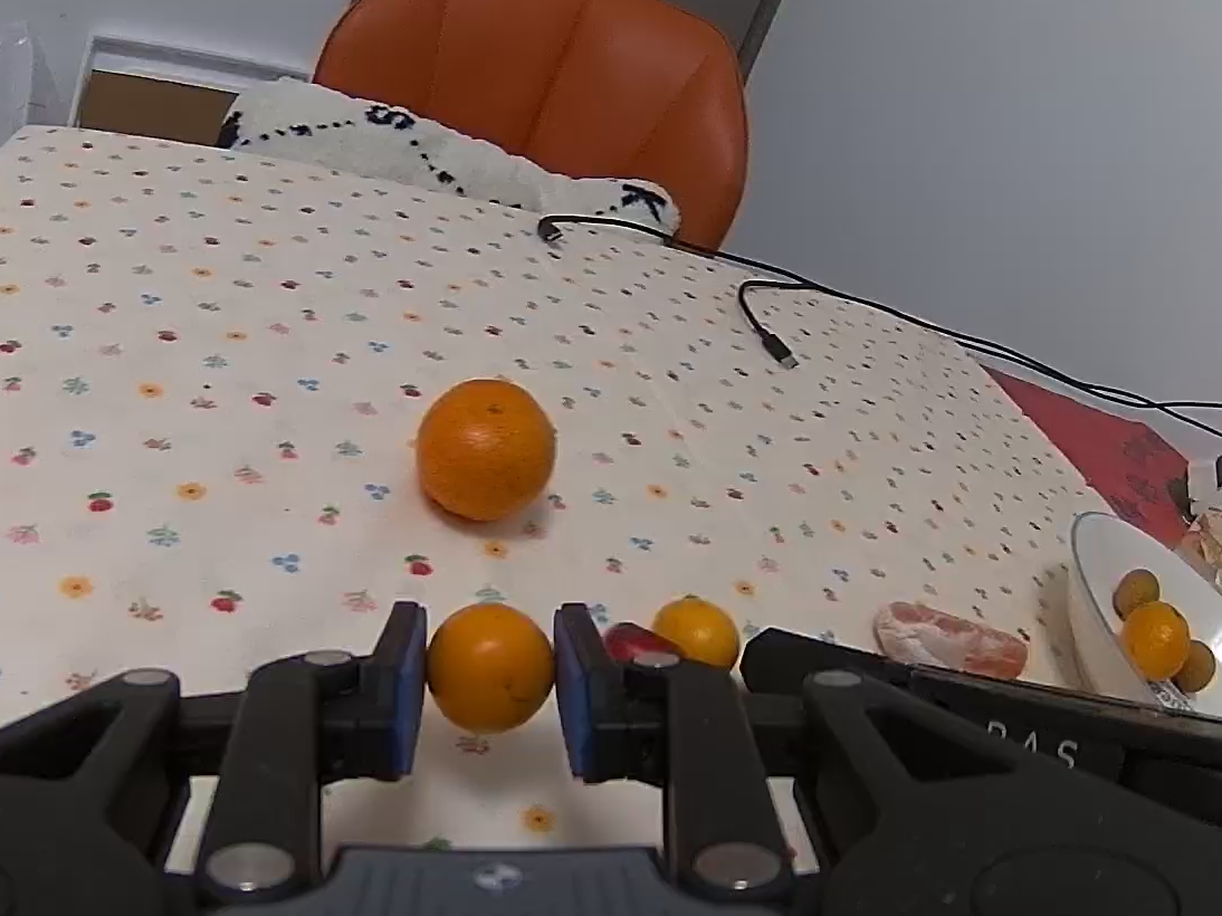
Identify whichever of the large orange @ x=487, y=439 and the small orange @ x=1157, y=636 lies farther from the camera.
The small orange.
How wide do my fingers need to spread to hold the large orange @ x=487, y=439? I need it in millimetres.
40 mm.
